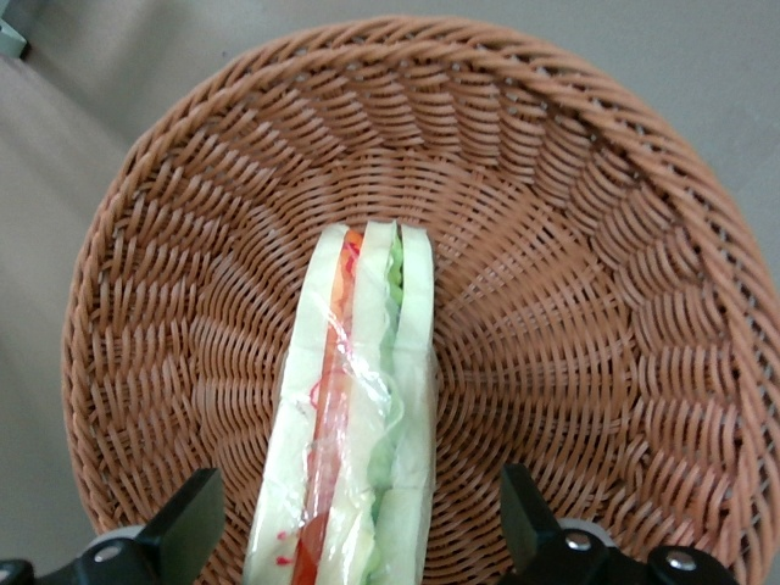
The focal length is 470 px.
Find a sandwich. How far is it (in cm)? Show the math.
Position in the image: (355, 427)
Opposite edges: (278, 397), (434, 420)
Apparent size = sqrt((434 - 278)^2 + (420 - 397)^2) = 158 px
Real size: about 5.4 cm
Depth = focal length * real size / apparent size = 470 * 5.4 / 158 = 16.1 cm
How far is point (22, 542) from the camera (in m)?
0.308
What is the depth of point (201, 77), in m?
0.264
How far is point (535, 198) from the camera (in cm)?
21.2
